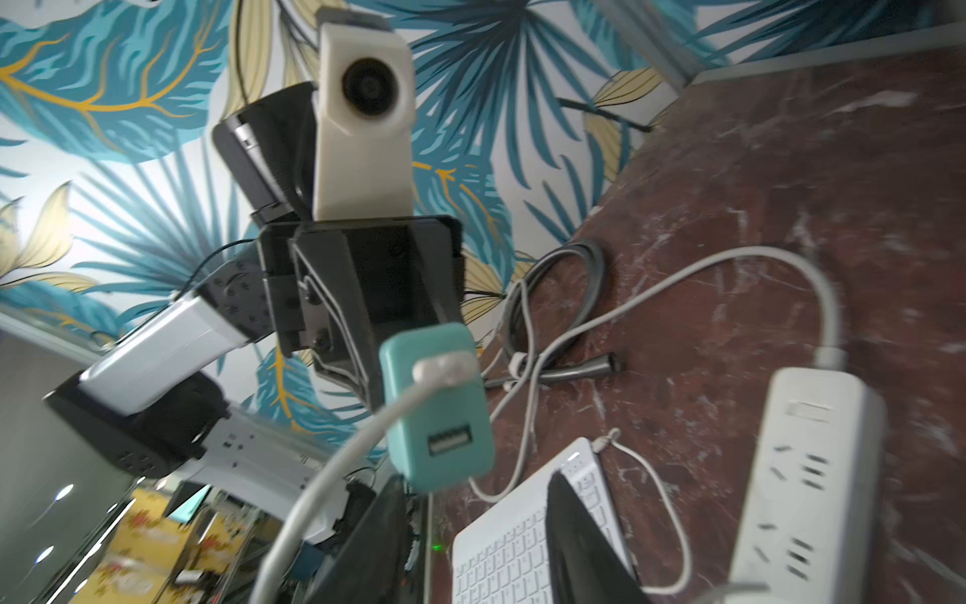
As shown by the wrist cam, the gripper reaches the white keyboard at (501, 569) in aim by moving down.
Pointing the TCP at the teal charger at (440, 441) means moving it in the image up.
To line the gripper up with the power strip at (810, 500), it should move 172 mm to the right and 77 mm down.
The lateral correction needed for the white keyboard at (501, 569) is to the right.
The approach-axis offset between the TCP and the white keyboard at (501, 569) is 140 mm.
